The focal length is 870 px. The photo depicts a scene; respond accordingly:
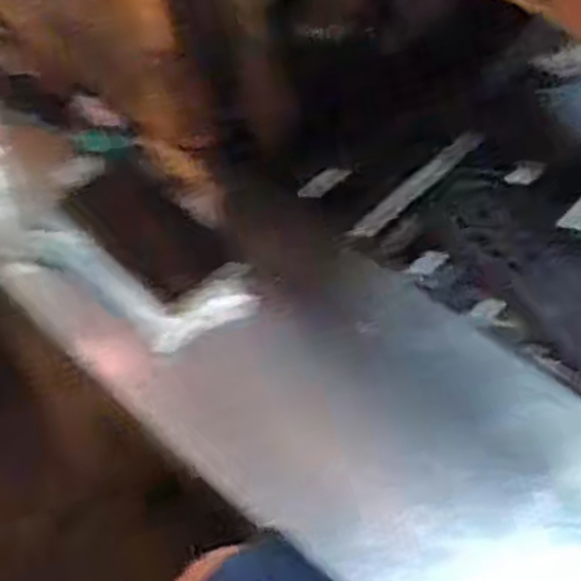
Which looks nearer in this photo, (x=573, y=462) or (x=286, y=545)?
(x=286, y=545)

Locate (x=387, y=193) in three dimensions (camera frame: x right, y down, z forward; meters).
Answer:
(0.089, -0.089, 0.793)

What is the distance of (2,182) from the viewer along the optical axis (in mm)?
744

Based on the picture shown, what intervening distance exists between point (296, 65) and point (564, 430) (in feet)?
1.211

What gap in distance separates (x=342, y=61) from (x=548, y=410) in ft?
1.118

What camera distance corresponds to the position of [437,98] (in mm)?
778

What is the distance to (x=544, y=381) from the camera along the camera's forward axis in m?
0.656

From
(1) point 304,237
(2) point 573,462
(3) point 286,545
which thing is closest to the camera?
(3) point 286,545

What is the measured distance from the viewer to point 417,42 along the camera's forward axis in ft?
2.493

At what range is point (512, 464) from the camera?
2.128 ft

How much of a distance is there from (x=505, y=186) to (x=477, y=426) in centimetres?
23.5

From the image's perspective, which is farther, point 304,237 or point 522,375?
point 304,237

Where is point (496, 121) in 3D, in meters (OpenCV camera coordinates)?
(0.189, -0.154, 0.779)

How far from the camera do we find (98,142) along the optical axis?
0.777 m

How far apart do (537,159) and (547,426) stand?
261 mm

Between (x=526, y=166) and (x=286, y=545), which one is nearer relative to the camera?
(x=286, y=545)

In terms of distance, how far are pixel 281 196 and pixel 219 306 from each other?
136 millimetres

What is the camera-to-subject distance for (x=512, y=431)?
25.73 inches

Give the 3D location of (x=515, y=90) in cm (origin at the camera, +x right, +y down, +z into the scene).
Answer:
(20.5, -18.2, 77.1)

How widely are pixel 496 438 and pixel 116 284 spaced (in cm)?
31.0

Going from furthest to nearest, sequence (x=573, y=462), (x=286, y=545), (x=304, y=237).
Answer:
(x=304, y=237)
(x=573, y=462)
(x=286, y=545)

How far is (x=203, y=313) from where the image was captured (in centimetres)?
65.9

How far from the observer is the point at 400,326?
0.708m
